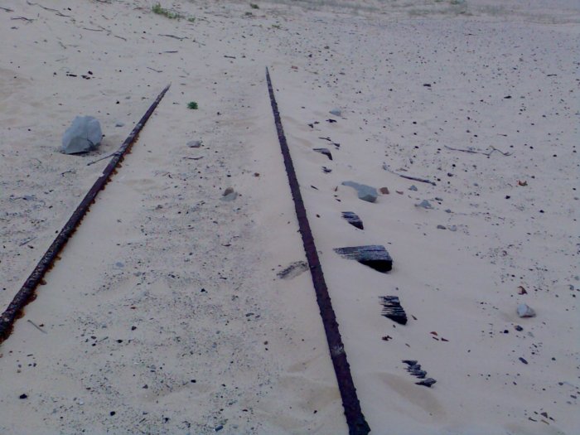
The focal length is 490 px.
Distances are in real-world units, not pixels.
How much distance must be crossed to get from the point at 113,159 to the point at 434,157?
366 centimetres

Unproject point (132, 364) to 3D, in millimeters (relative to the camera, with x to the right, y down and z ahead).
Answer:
(-849, 789, 2646)

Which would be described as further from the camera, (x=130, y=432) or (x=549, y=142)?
(x=549, y=142)

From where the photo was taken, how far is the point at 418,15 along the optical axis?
14.5 metres

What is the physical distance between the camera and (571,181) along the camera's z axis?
17.9 ft

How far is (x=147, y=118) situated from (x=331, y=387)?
14.2 feet

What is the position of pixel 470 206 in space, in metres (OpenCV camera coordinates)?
(1.79, -0.11, 4.89)

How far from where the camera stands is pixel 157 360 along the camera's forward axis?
8.82ft

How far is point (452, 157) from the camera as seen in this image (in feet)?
19.6

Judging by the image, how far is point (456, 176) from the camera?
18.0 ft

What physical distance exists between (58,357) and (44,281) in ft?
2.23

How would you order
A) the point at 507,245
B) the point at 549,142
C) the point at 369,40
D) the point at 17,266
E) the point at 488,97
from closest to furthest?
the point at 17,266 → the point at 507,245 → the point at 549,142 → the point at 488,97 → the point at 369,40

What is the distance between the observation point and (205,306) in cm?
311

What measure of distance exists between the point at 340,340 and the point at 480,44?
1074cm

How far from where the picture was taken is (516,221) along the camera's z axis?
183 inches

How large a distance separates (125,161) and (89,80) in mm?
2787

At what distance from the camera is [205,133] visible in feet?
19.0

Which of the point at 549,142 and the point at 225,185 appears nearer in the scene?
the point at 225,185

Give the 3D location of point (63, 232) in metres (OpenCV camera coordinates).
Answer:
(-1.64, 0.11, 3.55)

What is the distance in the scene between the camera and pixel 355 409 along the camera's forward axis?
2.21 meters

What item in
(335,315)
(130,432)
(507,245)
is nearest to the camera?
(130,432)

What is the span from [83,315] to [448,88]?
7.28m

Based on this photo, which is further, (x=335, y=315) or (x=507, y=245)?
(x=507, y=245)
